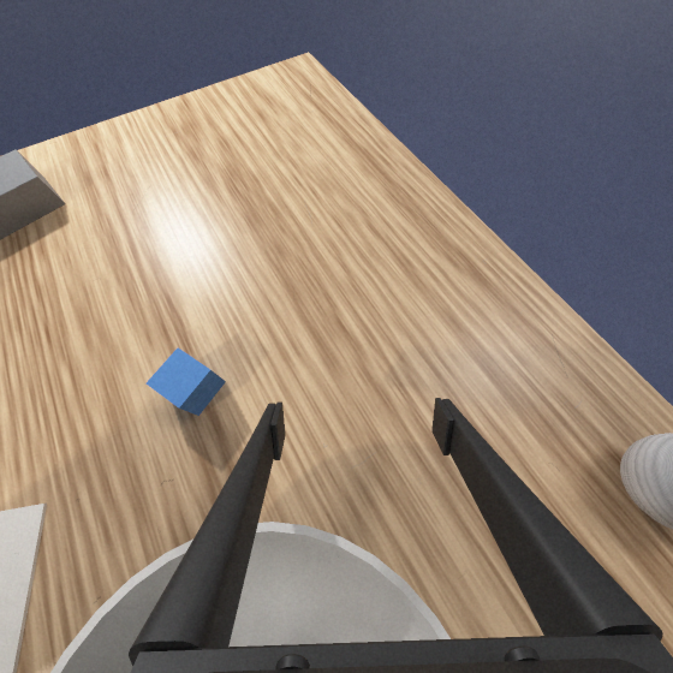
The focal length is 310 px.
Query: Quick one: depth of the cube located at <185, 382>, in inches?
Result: 6.3 in
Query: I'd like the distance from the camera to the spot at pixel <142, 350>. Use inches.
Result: 7.6 in
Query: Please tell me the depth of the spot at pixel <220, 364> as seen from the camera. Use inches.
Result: 7.4 in
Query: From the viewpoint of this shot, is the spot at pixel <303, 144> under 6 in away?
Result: no
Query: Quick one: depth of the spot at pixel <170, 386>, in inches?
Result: 6.2 in
